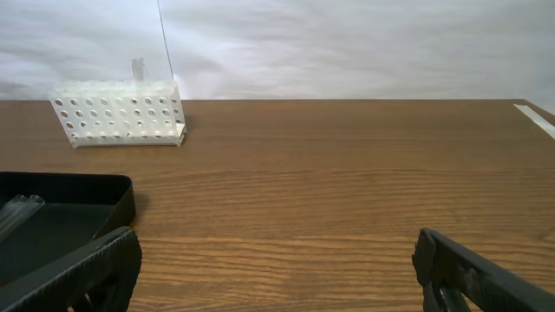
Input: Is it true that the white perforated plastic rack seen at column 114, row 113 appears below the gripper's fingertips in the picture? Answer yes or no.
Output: no
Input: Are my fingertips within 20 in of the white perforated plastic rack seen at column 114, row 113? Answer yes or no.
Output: yes
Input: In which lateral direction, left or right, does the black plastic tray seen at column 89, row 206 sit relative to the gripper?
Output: left
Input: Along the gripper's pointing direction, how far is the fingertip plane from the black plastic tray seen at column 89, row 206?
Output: 6.7 in
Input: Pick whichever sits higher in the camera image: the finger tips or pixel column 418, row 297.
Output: the finger tips
